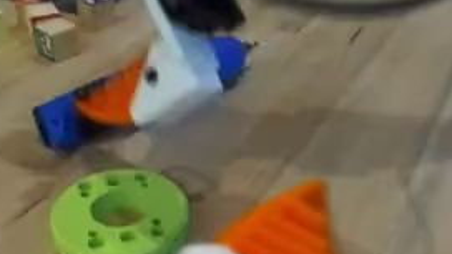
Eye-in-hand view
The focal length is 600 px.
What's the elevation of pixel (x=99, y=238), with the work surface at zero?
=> 18 mm.
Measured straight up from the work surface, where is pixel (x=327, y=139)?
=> 0 mm.
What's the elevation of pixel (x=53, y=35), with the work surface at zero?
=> 28 mm.
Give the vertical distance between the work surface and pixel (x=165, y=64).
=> 111 mm.
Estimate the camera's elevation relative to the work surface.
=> 285 mm.
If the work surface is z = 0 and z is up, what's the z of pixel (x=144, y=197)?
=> 19 mm.
